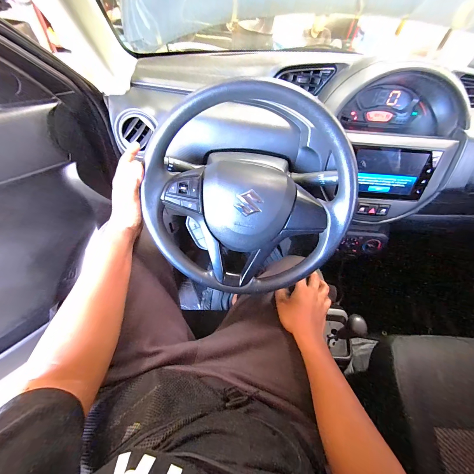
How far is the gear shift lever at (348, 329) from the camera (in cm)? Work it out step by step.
Edge pixels: (328, 336), (368, 334)
Physical size ~ 10.5 cm
Size in the image = sqrt((368 - 328)**2 + (336 - 334)**2) = 40 px
Focal length ~ 230 px
Depth = focal length * physical size / size in the image = 230 * 10.5 / 40 = 60.4 cm
